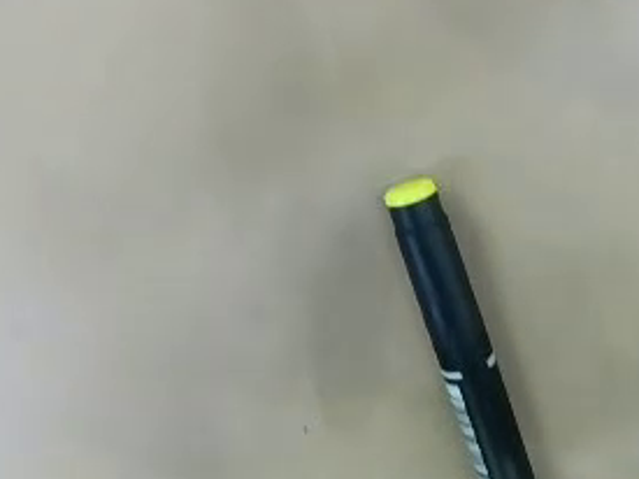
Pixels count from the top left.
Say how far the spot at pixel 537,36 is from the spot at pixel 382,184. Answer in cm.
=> 3.8 centimeters
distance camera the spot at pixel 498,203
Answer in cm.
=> 14.8 centimeters
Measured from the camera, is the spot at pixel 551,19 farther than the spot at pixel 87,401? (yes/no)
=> no
